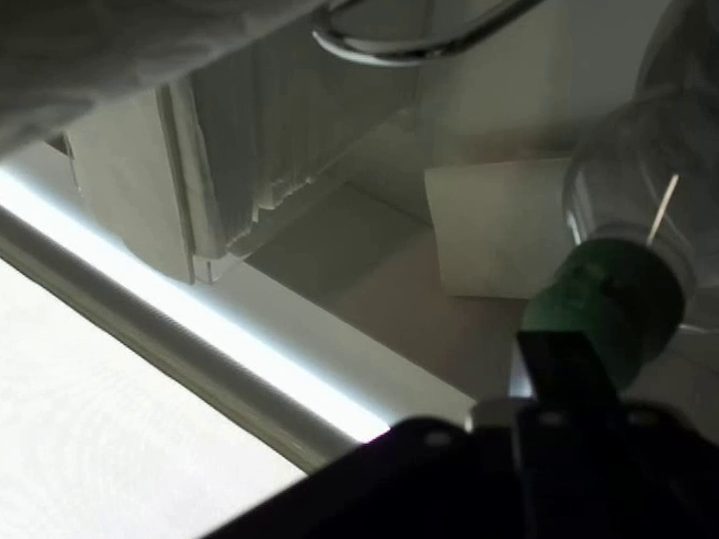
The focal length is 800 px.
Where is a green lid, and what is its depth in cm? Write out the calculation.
Pixel: (613, 298)
Edge pixels: (558, 271), (667, 343)
Span in the image = sqrt((667 - 558)^2 + (343 - 271)^2) = 131 px
Actual span ≈ 2.9 cm
Depth = focal length * actual span / span in the image = 800 * 2.9 / 131 = 17.7 cm
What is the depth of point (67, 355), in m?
0.603
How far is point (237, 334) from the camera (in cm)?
57.8
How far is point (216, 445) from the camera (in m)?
0.559
